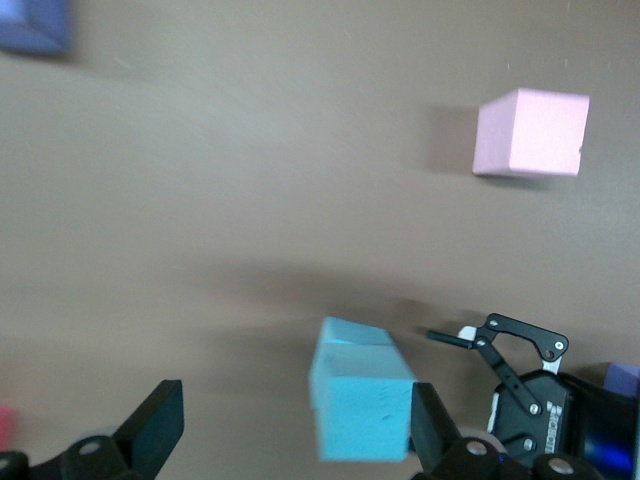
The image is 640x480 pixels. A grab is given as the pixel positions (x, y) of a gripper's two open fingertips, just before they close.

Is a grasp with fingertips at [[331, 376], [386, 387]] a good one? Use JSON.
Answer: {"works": false, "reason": "too_narrow"}

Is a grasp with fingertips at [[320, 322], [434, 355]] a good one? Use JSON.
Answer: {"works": false, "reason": "slips"}

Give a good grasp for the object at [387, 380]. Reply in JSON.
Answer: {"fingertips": [[306, 393], [408, 400]]}

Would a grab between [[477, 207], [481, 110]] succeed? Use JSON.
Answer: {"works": false, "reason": "slips"}

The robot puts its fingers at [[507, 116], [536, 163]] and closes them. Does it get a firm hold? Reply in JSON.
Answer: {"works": false, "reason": "too_narrow"}

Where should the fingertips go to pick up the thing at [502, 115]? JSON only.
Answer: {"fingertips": [[496, 91], [546, 186]]}

